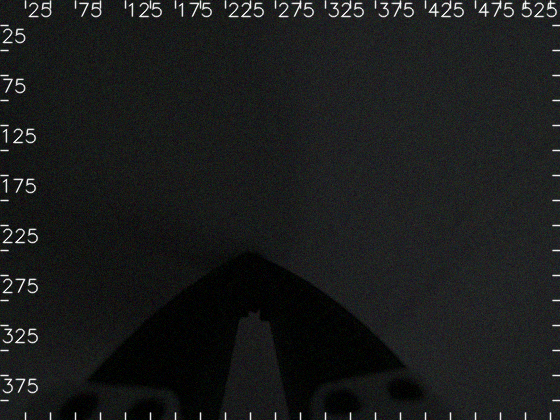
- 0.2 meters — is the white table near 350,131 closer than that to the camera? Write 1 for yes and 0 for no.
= 1
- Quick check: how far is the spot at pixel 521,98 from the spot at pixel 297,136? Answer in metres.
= 0.073
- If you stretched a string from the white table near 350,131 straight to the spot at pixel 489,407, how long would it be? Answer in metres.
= 0.161
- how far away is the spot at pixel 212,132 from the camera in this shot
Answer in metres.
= 0.125
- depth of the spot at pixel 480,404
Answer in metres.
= 0.192
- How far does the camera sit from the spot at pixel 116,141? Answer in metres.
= 0.125
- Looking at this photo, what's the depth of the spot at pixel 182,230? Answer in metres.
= 0.139
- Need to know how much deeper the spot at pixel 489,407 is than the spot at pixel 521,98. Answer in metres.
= 0.065
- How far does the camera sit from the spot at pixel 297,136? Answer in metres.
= 0.127
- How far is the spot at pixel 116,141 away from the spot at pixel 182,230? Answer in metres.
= 0.037
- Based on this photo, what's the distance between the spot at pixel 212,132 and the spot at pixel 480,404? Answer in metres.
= 0.182
